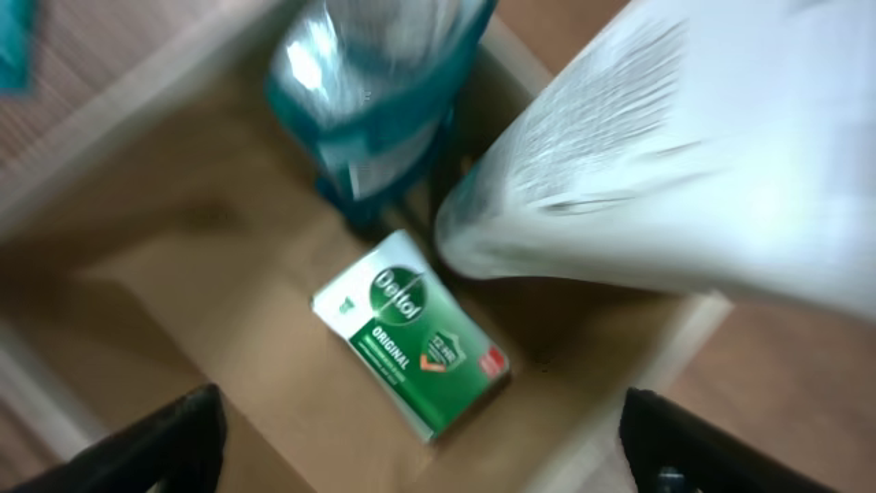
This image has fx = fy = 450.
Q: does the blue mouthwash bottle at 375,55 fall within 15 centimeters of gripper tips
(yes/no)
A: yes
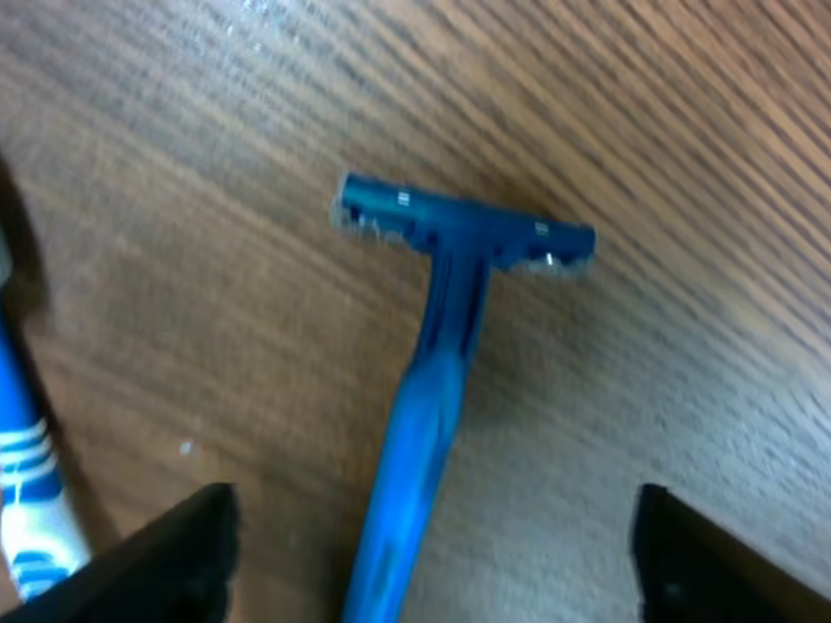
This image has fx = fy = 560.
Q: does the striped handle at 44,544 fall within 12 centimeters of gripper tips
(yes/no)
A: yes
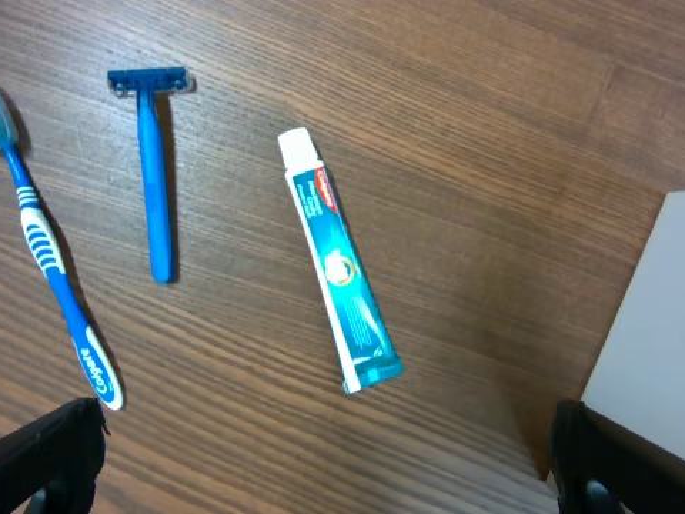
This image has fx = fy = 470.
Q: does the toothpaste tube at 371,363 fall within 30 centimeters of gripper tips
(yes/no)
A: yes
